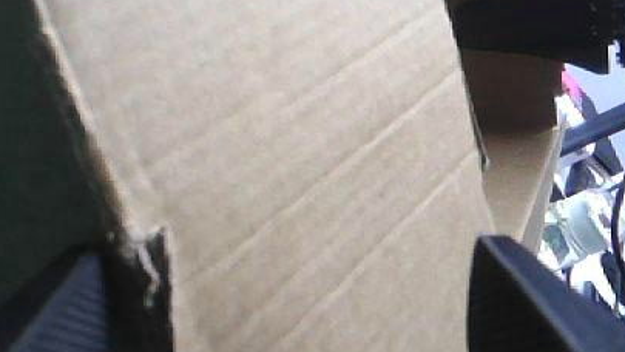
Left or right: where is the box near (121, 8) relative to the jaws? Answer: Left.
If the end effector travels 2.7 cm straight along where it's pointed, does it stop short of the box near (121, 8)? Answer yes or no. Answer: No.
